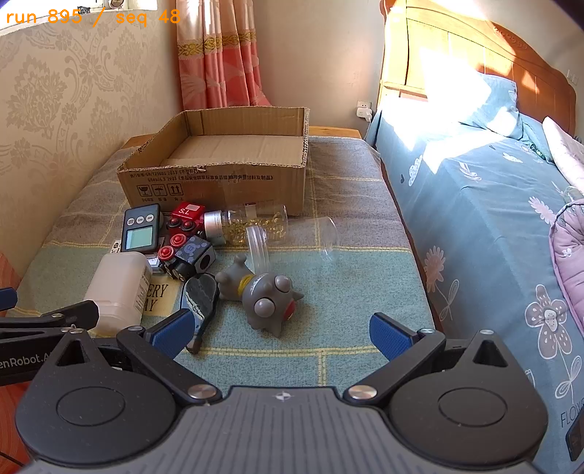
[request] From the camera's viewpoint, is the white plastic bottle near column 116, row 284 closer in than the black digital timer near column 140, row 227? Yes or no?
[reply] yes
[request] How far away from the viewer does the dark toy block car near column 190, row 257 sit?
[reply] 272 mm
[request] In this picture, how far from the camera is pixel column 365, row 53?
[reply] 1155 mm
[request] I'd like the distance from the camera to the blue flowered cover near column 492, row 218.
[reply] 523 mm
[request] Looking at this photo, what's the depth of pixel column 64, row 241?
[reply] 323 mm
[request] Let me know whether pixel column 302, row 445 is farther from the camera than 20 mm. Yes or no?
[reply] yes
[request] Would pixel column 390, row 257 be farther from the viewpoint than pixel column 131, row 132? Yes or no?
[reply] no
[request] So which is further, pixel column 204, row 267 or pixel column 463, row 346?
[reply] pixel column 204, row 267
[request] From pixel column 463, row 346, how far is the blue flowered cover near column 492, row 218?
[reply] 650 mm
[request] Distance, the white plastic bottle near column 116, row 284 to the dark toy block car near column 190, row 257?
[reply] 83 mm
